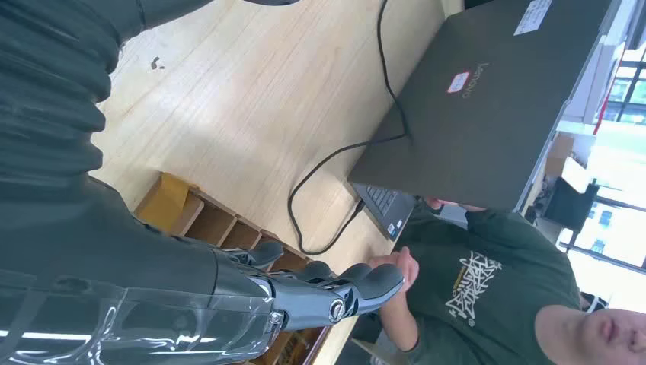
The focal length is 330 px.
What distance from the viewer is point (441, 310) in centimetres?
65.9

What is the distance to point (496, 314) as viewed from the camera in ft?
2.004

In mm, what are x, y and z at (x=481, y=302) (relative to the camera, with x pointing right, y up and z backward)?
(309, -224, -630)

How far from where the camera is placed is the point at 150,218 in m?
0.279

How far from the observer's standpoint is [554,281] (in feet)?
2.023

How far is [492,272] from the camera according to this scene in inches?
25.63

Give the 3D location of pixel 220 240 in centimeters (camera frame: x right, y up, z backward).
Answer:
(-8.2, -4.4, -26.6)

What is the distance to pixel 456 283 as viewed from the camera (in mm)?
666

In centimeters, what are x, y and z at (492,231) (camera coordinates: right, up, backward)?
(35.5, -9.3, -67.9)

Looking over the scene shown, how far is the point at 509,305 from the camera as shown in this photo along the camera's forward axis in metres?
0.608

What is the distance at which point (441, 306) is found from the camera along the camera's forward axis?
2.171ft

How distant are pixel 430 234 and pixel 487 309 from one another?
7.95 inches

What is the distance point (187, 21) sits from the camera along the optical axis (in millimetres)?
282

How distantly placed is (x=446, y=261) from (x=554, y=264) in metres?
0.197

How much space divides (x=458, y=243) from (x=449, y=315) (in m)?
0.158
